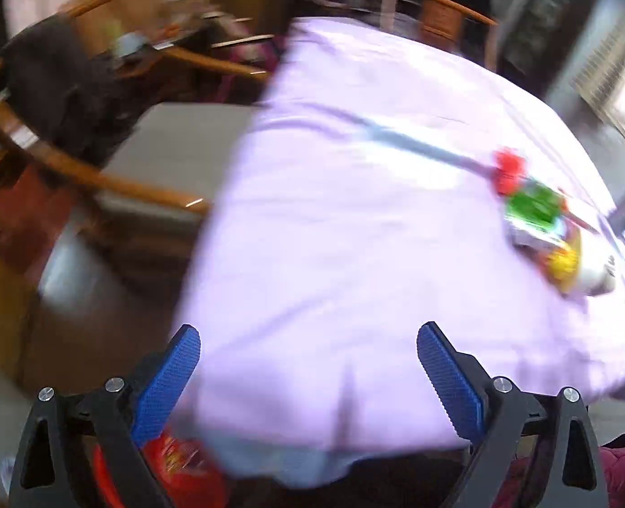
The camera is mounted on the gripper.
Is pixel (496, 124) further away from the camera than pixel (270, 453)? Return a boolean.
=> true
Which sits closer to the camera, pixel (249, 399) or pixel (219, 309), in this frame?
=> Pixel (249, 399) is closer.
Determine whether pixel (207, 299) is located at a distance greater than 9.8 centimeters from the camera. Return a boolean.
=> true
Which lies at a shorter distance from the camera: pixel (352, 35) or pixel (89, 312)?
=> The closer one is pixel (352, 35).
